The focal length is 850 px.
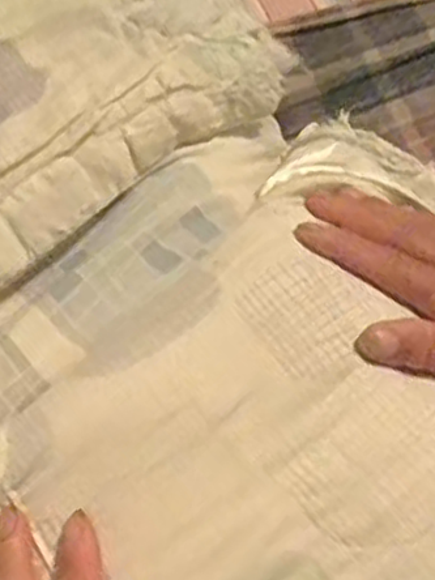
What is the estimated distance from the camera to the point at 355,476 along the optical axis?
1.182ft

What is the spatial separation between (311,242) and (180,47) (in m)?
0.144

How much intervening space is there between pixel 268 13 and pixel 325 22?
44mm

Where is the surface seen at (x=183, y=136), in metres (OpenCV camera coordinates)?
(-0.019, -0.086, 0.473)

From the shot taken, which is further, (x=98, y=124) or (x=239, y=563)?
(x=98, y=124)

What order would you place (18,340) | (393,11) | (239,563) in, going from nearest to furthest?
(239,563), (18,340), (393,11)

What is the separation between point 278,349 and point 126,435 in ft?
0.249

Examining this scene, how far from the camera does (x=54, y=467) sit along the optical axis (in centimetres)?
36.7

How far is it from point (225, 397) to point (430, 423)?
8.8 cm

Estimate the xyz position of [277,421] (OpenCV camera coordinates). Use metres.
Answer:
(0.025, 0.054, 0.366)

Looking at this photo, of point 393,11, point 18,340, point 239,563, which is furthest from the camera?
point 393,11

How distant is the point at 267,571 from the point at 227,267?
0.134 meters

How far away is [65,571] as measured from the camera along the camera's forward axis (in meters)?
0.357

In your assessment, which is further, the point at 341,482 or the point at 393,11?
the point at 393,11

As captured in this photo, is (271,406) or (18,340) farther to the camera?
(18,340)

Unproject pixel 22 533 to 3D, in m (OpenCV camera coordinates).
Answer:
(-0.082, 0.102, 0.365)

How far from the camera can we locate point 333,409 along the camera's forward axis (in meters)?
0.370

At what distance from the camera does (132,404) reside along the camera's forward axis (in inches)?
14.58

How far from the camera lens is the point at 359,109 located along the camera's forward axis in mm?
612

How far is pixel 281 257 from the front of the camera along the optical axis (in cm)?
41.1

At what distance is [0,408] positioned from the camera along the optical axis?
1.339 feet

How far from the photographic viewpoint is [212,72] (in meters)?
0.470

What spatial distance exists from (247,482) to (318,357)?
63 mm
